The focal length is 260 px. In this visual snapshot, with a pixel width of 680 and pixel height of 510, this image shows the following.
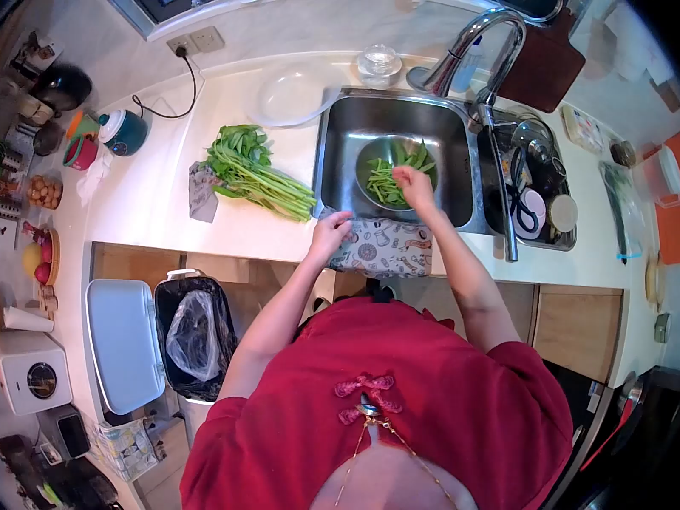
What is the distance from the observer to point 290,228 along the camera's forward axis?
0.567 meters

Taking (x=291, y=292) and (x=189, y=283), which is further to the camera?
(x=189, y=283)

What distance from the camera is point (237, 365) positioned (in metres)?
0.329

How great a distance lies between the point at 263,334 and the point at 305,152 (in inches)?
16.83

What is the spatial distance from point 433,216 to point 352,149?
447mm

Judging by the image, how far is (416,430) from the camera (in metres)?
0.162

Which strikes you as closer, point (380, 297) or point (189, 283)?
point (380, 297)

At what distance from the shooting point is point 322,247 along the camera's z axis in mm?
466

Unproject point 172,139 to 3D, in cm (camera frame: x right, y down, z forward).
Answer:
(-51.3, -36.5, 62.7)

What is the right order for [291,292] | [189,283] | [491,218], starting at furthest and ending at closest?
1. [491,218]
2. [189,283]
3. [291,292]

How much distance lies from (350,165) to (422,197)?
394 millimetres

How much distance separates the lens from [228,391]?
0.942 feet

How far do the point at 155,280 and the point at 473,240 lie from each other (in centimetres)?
124.1

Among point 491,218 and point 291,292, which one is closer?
point 291,292

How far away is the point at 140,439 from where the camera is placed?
756 millimetres

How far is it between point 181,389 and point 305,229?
2.115 feet

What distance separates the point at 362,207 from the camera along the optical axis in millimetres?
802

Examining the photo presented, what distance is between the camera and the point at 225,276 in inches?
56.23

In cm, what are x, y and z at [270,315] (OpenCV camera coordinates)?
(-10.9, 9.6, 39.4)

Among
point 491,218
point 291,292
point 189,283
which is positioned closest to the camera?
point 291,292

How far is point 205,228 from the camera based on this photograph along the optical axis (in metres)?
0.580

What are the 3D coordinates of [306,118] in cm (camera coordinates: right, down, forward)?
(-8.0, -34.5, 59.2)

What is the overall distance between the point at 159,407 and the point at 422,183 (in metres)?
1.823
